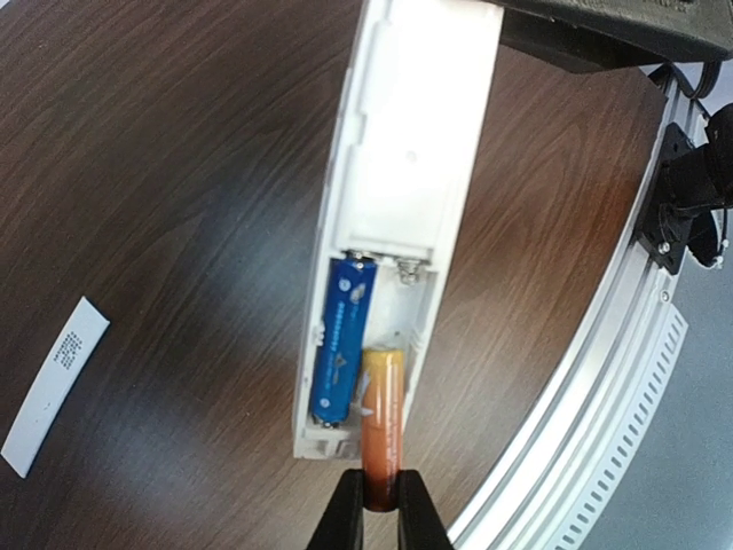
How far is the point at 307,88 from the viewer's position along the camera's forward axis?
267mm

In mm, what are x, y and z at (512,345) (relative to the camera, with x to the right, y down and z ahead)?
(99, 43, 267)

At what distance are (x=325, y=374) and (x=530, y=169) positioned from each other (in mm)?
275

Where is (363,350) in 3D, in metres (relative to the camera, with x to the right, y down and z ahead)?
(-0.003, 0.015, 0.092)

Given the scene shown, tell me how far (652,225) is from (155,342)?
0.428 m

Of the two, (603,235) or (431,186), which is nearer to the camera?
(431,186)

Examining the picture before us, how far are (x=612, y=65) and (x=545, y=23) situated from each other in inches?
1.28

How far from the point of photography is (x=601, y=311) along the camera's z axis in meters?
0.287

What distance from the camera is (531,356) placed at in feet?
0.880

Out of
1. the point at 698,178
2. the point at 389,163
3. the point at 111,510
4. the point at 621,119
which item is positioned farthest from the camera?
the point at 621,119

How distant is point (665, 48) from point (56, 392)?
347 mm

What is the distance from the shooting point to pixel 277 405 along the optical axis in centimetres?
23.0

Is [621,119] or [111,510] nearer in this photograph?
[111,510]

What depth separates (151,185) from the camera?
23.4 cm

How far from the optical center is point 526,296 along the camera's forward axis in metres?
0.274

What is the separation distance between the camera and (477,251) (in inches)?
10.70

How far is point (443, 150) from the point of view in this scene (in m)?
0.075

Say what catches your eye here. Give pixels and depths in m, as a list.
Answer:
- orange battery (381,402): 0.090 m
- remote (412,149): 0.074 m
- blue battery (340,337): 0.086 m
- thin white cover strip (52,384): 0.197 m
